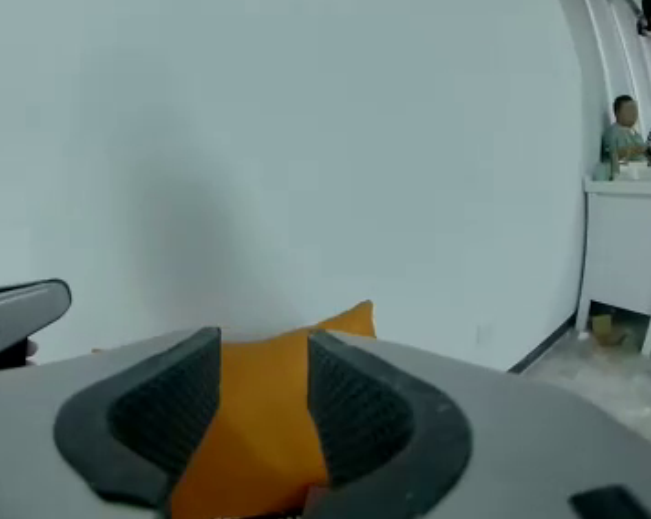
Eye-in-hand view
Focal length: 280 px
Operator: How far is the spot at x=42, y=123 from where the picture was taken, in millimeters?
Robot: 350mm
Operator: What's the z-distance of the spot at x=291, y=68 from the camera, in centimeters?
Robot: 55.2cm
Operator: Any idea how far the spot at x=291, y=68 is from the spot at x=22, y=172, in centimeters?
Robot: 68.7cm
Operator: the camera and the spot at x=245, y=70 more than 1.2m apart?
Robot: No
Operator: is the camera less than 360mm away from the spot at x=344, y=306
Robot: No
